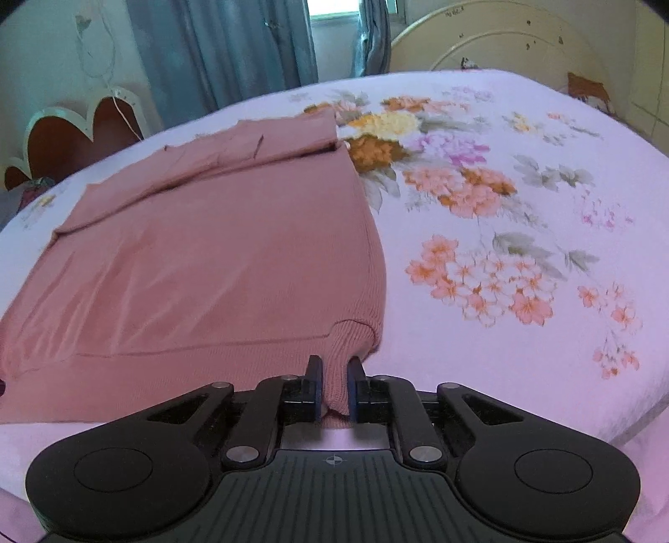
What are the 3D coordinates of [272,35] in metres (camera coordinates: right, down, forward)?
(-0.263, -1.155, 1.069)

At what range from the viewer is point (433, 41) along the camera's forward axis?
3.772 feet

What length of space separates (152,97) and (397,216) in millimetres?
1700

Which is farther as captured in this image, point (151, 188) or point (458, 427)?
point (151, 188)

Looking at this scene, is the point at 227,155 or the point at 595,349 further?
the point at 227,155

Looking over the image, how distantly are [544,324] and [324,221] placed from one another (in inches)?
7.55

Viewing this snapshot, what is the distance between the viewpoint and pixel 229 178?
364 millimetres

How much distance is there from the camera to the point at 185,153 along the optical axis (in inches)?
18.74

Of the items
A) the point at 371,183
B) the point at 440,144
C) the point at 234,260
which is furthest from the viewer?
the point at 440,144

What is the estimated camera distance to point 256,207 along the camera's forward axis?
301mm

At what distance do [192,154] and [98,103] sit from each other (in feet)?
4.90

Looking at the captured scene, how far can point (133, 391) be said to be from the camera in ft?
0.53

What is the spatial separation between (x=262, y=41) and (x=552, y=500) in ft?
5.35

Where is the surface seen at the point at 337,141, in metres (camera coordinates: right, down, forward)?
(0.010, -0.193, 0.381)

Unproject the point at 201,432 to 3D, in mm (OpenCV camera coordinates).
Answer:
(-30, 34, 64)

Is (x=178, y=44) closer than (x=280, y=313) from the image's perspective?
No

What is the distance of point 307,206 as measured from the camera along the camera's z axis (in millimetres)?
287

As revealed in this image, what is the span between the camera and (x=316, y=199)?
0.29 meters

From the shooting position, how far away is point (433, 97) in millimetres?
513

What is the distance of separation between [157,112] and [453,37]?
1578 mm

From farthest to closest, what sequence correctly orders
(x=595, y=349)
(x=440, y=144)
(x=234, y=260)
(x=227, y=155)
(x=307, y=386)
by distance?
1. (x=227, y=155)
2. (x=440, y=144)
3. (x=234, y=260)
4. (x=595, y=349)
5. (x=307, y=386)

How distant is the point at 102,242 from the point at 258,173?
0.724ft

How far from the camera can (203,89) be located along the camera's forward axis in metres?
1.23
